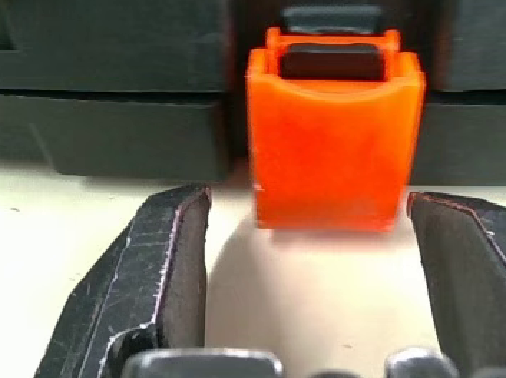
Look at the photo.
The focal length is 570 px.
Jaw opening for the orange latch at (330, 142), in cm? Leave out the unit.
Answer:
2.9
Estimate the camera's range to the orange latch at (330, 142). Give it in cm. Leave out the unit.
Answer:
9.5
